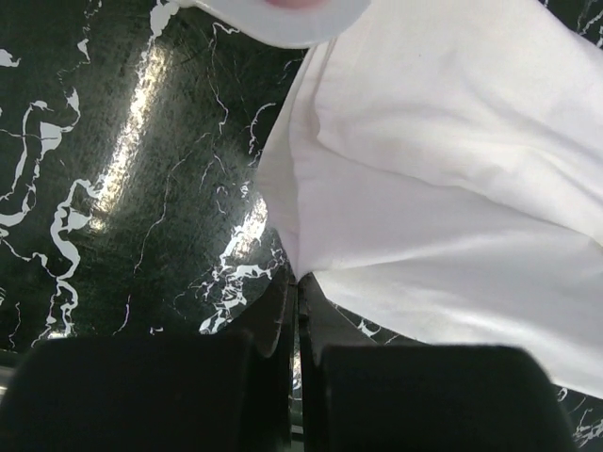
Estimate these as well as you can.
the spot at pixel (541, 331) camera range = 320 mm.
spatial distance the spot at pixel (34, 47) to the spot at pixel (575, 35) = 372 mm.
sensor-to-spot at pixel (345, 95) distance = 261 mm.
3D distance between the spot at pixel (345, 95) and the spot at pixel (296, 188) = 75 mm.
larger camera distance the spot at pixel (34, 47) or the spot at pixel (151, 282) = The spot at pixel (151, 282).
